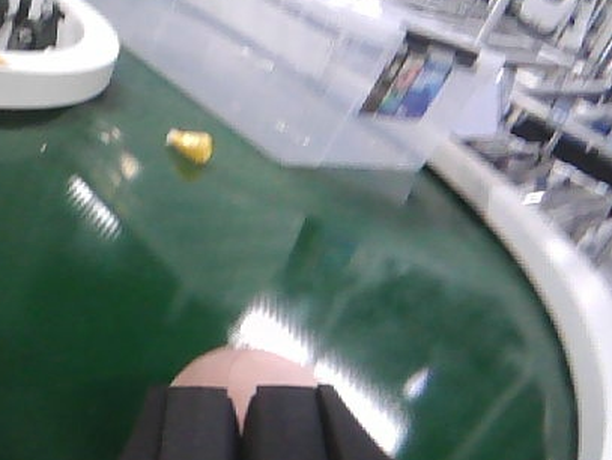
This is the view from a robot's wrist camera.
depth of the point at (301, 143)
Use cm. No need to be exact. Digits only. 79
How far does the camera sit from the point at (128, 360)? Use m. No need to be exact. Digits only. 0.39
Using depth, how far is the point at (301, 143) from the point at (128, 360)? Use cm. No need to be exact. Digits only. 44
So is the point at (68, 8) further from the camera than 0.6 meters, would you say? yes
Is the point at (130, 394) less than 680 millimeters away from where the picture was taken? yes
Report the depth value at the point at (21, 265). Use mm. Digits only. 424
